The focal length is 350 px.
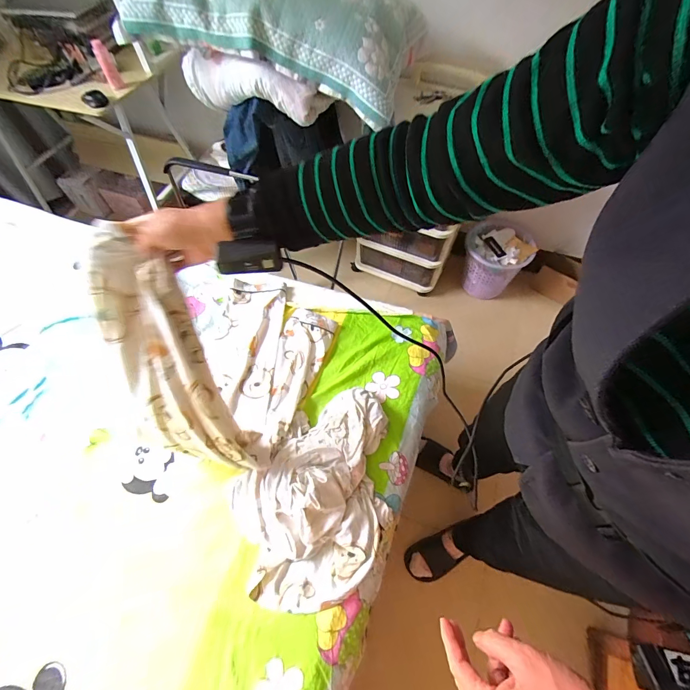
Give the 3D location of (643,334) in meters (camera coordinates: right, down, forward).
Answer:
(0.135, -0.005, 0.156)

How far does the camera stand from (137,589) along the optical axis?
2.282ft

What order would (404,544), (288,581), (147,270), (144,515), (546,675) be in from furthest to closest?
(404,544) → (144,515) → (288,581) → (147,270) → (546,675)

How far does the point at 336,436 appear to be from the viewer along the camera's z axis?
2.554 feet

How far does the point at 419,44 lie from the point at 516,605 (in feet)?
5.946

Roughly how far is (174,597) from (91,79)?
1672 millimetres

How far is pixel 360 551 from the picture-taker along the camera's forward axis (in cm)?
68.3

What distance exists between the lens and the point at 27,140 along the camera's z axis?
1.917m

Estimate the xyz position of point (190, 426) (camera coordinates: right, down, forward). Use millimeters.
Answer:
(-259, 136, 582)

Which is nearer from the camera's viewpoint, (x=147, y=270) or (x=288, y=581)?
(x=147, y=270)

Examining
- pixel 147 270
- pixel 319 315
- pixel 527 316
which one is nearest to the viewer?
pixel 147 270

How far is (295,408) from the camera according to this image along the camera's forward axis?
0.836 meters

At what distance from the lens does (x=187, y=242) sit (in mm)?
419

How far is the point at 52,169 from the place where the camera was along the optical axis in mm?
2116

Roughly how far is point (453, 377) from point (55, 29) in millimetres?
2052

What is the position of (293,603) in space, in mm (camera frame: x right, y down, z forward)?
(-96, 486, 653)

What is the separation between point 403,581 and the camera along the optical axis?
1.222 metres

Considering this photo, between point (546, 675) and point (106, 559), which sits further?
point (106, 559)

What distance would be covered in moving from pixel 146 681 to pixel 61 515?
378mm

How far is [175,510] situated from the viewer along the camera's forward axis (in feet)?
2.490

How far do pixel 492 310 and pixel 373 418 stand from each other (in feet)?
3.974

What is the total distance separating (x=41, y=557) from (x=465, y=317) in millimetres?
1696

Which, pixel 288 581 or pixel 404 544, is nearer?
pixel 288 581
